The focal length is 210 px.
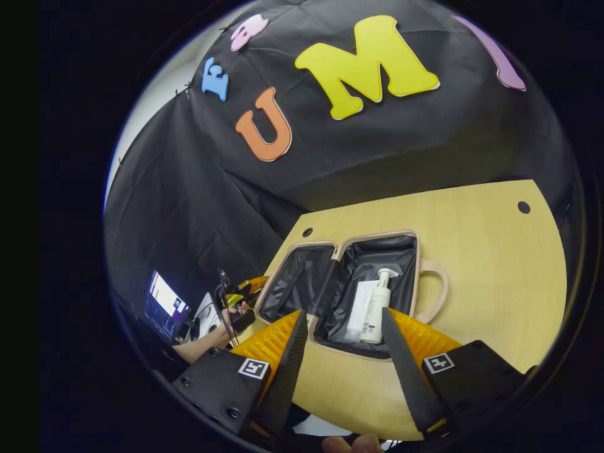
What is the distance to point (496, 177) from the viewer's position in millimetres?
454

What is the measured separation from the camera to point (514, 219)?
13.63 inches

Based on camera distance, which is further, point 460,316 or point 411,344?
point 460,316

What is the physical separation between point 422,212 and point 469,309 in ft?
1.326

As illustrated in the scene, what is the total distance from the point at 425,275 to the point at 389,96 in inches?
23.35

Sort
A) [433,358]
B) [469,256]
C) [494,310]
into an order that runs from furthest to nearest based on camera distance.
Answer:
[469,256] → [494,310] → [433,358]

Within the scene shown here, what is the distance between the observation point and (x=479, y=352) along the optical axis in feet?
0.167

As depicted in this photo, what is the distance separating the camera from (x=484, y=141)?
0.395 m

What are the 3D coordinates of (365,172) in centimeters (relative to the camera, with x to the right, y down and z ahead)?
(23.1, -23.9, 73.4)

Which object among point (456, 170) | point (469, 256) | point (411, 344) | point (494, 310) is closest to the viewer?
point (411, 344)

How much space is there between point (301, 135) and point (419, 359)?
0.829 m

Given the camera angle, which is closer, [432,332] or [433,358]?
[433,358]

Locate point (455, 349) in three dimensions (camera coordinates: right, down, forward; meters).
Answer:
(0.071, 0.066, 0.061)

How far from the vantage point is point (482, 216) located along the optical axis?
0.437 m

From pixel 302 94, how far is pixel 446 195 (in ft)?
2.150

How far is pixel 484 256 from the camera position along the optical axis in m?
0.366

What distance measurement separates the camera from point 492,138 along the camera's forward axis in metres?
0.369

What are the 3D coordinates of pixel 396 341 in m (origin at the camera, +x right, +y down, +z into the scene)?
(0.054, 0.078, 0.096)

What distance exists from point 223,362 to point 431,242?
0.603 m

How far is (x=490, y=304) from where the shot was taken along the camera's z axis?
10.94 inches

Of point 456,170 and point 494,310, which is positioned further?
point 456,170

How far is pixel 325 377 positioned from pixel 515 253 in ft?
1.959

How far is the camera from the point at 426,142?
0.520 m
